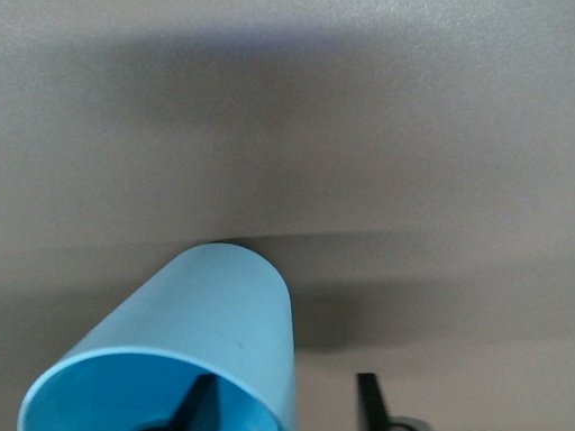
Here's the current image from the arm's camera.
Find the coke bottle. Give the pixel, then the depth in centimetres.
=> coke bottle not visible
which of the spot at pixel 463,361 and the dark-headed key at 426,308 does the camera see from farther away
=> can't see any dark-headed key
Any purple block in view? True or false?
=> false
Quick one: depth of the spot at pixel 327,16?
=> 14.5 centimetres
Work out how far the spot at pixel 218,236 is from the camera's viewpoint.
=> 18.1 centimetres
